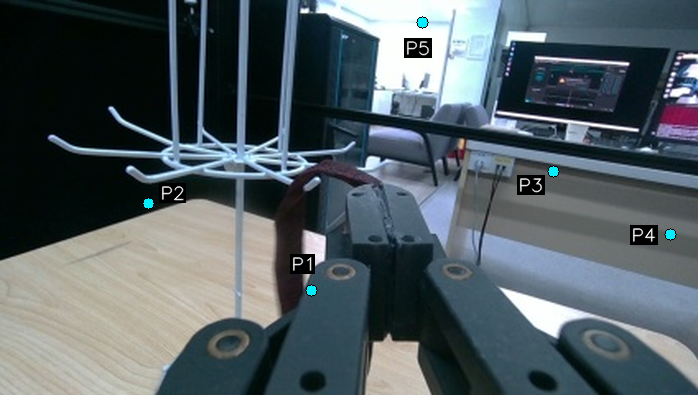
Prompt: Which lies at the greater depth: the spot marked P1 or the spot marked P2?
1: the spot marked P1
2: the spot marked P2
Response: 2

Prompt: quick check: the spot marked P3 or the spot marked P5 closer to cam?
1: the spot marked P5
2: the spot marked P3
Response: 2

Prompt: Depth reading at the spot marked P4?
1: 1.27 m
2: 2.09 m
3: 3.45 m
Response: 1

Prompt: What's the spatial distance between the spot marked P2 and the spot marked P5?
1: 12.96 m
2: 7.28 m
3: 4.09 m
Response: 3

